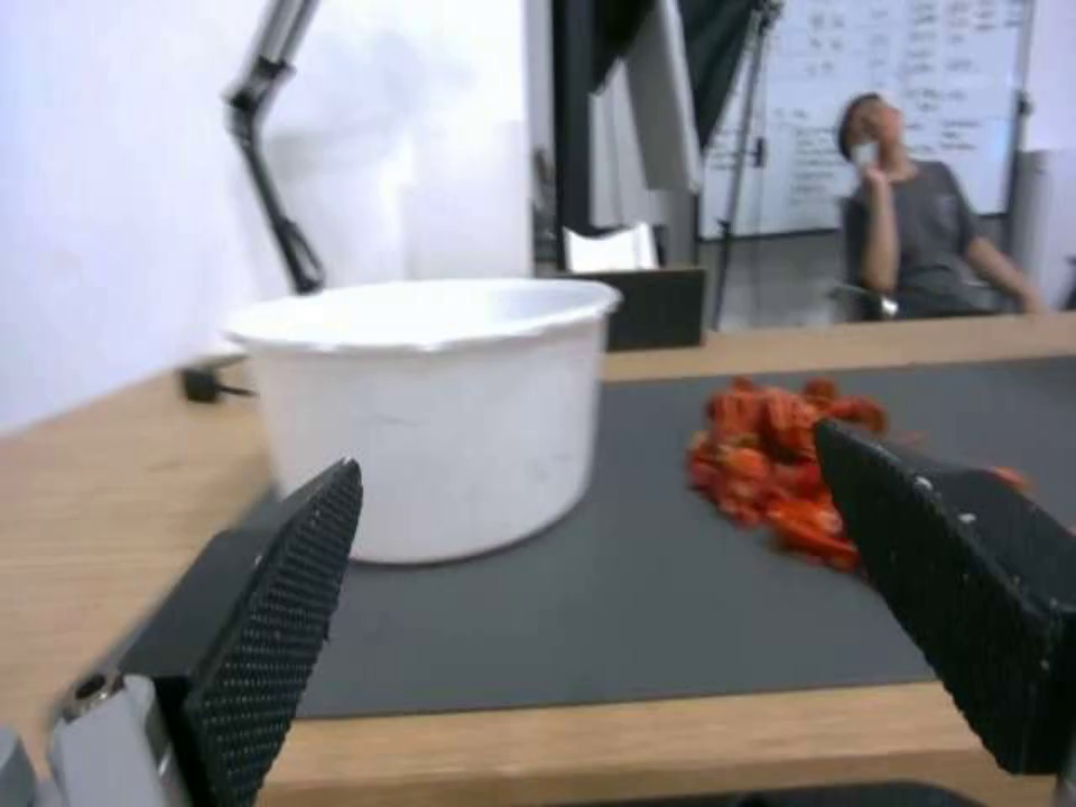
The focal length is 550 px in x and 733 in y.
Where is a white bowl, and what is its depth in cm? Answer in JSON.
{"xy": [437, 415], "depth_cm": 23.8}
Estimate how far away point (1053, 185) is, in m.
2.635
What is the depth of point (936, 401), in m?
0.458
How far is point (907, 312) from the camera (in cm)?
206.7
